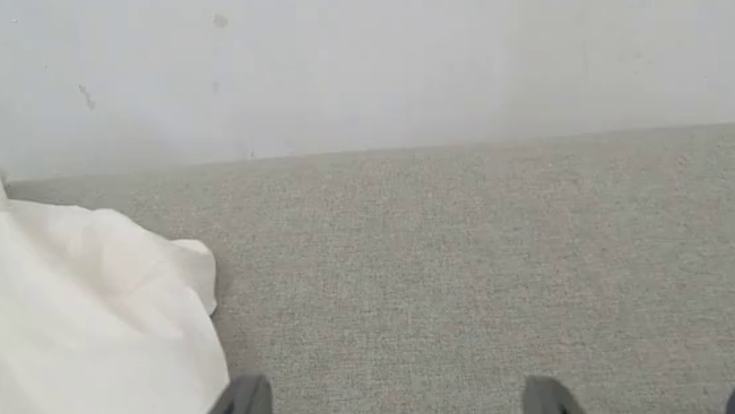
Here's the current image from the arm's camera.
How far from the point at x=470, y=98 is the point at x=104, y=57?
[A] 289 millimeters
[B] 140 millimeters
A
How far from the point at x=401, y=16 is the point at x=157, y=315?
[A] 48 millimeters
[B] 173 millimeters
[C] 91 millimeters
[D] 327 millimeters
D
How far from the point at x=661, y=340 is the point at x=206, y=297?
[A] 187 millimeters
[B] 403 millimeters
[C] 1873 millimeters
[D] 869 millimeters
A
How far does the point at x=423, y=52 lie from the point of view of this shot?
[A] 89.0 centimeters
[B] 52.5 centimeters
B
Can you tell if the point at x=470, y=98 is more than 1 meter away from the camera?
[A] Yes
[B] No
B
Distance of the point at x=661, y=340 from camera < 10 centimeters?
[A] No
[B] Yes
A
